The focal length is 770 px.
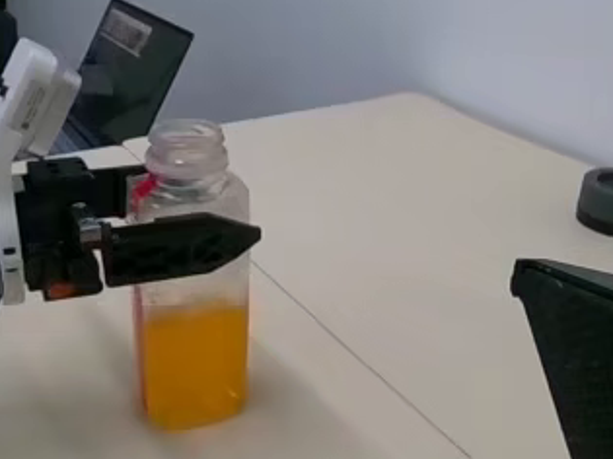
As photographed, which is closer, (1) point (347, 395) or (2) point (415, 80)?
(1) point (347, 395)

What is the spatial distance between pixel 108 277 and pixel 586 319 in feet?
0.880

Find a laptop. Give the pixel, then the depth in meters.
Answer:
(123, 49), 1.190 meters

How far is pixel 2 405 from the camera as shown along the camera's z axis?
1.291ft

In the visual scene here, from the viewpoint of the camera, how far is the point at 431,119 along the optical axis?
2.756 feet

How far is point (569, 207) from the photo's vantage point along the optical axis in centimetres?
67.3

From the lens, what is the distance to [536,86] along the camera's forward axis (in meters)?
0.852

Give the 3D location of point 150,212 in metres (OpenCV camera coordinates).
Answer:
(-0.070, -0.007, 0.339)

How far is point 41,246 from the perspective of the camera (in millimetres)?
332

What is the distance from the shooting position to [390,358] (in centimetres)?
46.8

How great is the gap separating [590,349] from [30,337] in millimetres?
414

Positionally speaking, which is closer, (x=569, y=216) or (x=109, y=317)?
(x=109, y=317)

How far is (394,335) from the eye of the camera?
19.30 inches

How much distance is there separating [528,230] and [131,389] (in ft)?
1.158

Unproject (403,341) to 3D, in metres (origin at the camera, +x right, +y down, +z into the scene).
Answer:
(0.057, 0.068, 0.484)

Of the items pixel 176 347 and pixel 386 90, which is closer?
pixel 176 347

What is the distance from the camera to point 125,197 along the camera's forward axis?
34.9cm

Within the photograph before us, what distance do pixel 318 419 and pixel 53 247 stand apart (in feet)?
0.555
